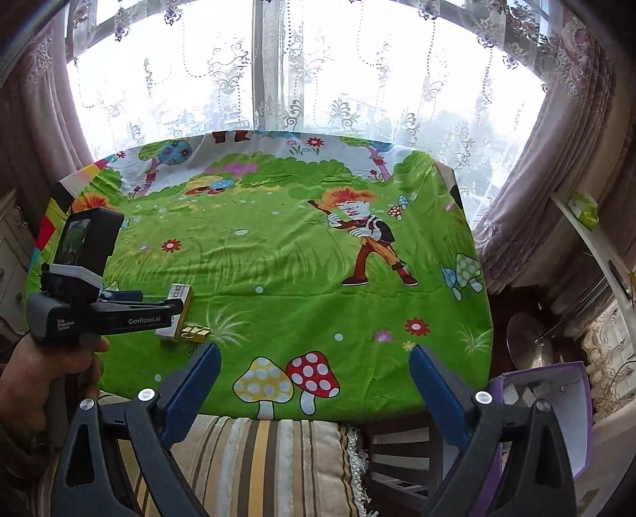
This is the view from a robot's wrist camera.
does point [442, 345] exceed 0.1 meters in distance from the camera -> Yep
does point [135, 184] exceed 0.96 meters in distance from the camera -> Nope
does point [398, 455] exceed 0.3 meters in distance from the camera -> Yep
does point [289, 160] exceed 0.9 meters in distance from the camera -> Nope
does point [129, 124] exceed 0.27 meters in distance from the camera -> Yep
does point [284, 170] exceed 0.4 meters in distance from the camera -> Yep
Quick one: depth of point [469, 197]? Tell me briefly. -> Depth: 0.860 meters.
